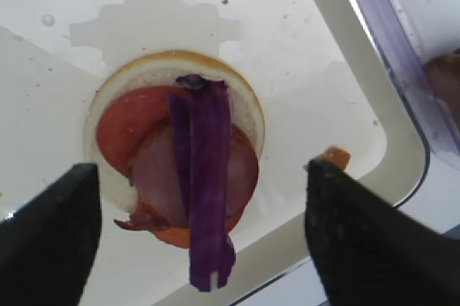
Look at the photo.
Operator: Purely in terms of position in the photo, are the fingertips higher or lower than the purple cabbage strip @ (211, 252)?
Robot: higher
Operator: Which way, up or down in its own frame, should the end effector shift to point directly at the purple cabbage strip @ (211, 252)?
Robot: down
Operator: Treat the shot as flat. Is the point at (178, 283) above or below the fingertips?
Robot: below
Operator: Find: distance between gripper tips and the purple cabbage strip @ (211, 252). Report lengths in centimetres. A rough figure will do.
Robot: 7cm
